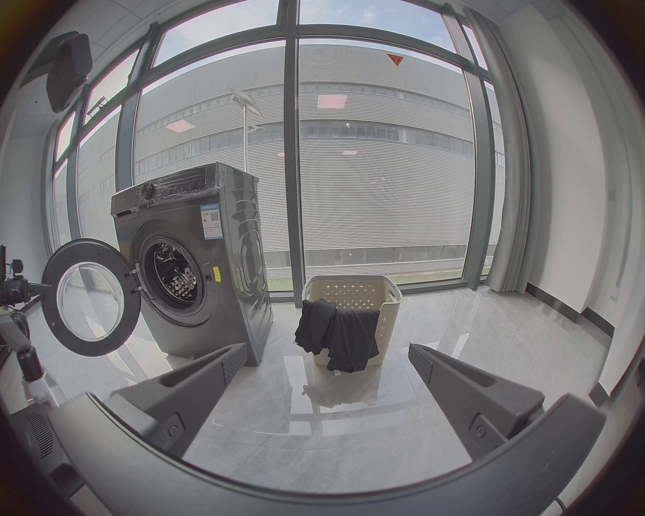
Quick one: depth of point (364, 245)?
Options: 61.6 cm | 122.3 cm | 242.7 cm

122.3 cm

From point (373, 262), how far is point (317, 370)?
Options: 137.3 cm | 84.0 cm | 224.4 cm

84.0 cm

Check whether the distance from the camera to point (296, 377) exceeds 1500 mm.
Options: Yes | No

No

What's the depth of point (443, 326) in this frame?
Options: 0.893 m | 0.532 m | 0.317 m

0.893 m

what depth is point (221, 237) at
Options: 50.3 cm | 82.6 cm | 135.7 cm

50.3 cm

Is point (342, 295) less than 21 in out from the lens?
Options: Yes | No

No

